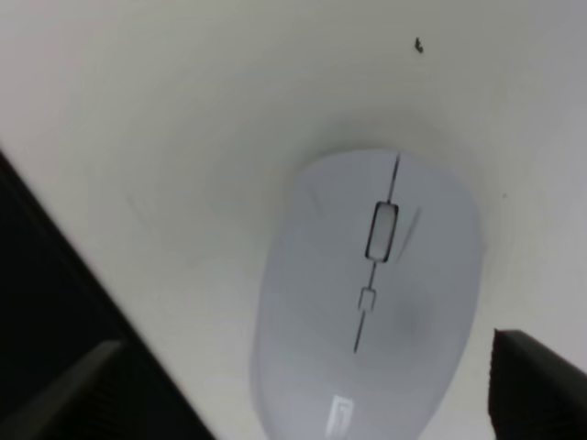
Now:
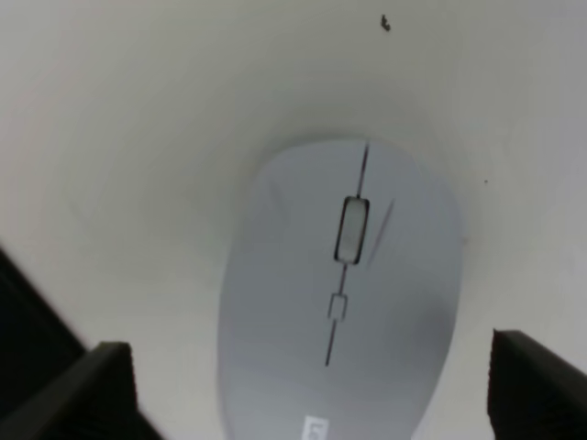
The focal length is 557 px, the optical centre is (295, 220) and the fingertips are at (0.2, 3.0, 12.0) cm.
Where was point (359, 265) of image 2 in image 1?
[388, 263]
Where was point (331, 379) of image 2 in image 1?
[358, 364]
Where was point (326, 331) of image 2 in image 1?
[355, 321]
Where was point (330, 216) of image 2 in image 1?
[362, 218]
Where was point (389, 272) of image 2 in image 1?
[413, 272]
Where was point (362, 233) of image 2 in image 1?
[391, 235]
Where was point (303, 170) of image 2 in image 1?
[338, 176]
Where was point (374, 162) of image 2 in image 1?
[405, 171]
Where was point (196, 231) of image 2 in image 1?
[239, 228]
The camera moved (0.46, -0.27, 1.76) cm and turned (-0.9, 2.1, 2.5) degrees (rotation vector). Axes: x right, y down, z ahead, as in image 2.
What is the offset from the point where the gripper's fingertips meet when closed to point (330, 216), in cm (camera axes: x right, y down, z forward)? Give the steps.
In image 1: (362, 218)
Lens distortion: small
With the camera's turn undone = (362, 218) rotated by (0.9, -2.1, -2.5) degrees = (341, 207)
Disparity in x = 341 − 330 = 11 px
Pixels from centre = 341 − 295 = 46 px
Depth = (focal length × move right − pixels from centre × move ahead) / disparity = (557 × 0.46 − 46 × 1.76) / 11 = (256.22 − 80.96) / 11 = 175.26 / 11 = 15.9 cm
Right of the camera = (x − centre x) × depth / focal length = (330 − 295) × 15.9 / 557 = 1.0 cm
Down from the camera = (y − centre y) × depth / focal length = (216 − 220) × 15.9 / 557 = -0.1 cm
From the fingertips = (right, down, depth) − fingertips = (1.0, -0.1, 15.9) − (0.2, 3.0, 12.0) = (0.8, -3.1, 3.9) cm
Between the fingers? no
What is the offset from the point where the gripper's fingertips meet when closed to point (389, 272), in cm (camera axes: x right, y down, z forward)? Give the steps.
In image 1: (413, 272)
Lens distortion: small
With the camera's turn undone = (413, 272) rotated by (0.9, -2.1, -2.5) degrees = (394, 258)
Disparity in y = 258 − 272 = -14 px
Pixels from centre = 258 − 220 = 38 px
Depth = (focal length × move down − pixels from centre × move ahead) / disparity = (557 × (-0.27) − 38 × 1.76) / (-14) = (-150.39 − 66.88) / (-14) = -217.27 / (-14) = 15.5 cm
Right of the camera = (x − centre x) × depth / focal length = (389 − 295) × 15.5 / 557 = 2.6 cm
Down from the camera = (y − centre y) × depth / focal length = (272 − 220) × 15.5 / 557 = 1.4 cm
From the fingertips = (right, down, depth) − fingertips = (2.6, 1.4, 15.5) − (0.2, 3.0, 12.0) = (2.4, -1.6, 3.5) cm
Between the fingers? no
